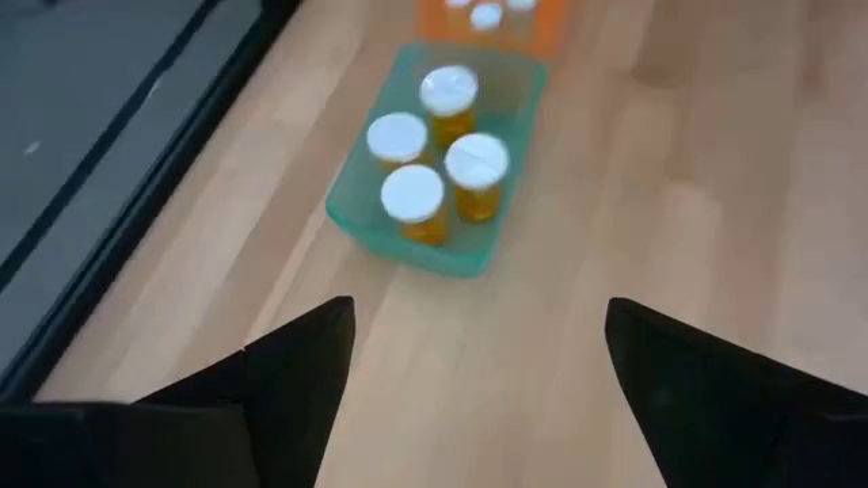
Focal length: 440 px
Query: Along the gripper's pointing direction, how far is the fingertip plane from the orange bin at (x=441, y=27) in mm? Answer in JSON.
Result: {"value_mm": 340}
Query: Is the white round bottle cap at (x=414, y=189) on the left or right of the gripper as seen in the photo? Answer in JSON.
Result: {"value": "left"}
Query: What lateral correction lines the TCP up with the orange bin in mm? Answer in JSON. Use signs: + is right.
Result: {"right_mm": -8}
